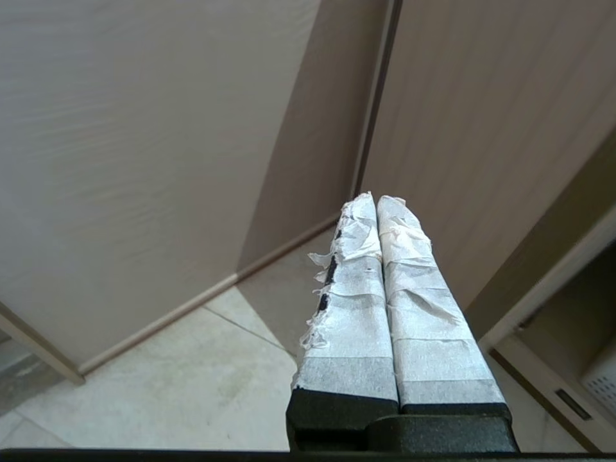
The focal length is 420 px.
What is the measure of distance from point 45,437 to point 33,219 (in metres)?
0.457

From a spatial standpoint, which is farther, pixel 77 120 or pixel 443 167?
pixel 443 167

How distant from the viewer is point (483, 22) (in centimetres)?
50.4

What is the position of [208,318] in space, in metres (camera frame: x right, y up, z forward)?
(-0.206, -0.184, 0.887)

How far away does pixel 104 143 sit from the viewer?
50.7 centimetres

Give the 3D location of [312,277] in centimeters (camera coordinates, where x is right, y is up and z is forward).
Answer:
(1.3, -10.8, 96.5)

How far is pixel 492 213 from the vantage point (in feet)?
2.161

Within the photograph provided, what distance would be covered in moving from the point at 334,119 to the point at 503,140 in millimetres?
310

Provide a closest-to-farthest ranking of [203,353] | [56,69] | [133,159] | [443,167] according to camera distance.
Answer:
[56,69]
[133,159]
[443,167]
[203,353]

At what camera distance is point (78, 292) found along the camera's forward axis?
0.653 meters

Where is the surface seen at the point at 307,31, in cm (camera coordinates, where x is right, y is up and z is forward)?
(0.1, 27.7, 58.1)

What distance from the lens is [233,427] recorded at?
77.0 cm

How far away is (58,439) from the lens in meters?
0.747

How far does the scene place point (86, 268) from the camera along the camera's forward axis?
0.632 meters

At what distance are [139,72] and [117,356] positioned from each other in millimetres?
582

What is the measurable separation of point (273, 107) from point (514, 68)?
1.128ft

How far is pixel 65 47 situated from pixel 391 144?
0.526 meters

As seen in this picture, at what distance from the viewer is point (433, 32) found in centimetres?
57.1

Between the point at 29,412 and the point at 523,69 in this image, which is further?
the point at 29,412

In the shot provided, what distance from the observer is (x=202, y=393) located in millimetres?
802

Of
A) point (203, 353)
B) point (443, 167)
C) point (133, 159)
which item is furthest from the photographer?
point (203, 353)

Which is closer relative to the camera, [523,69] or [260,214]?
[523,69]

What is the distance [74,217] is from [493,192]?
1.962 ft
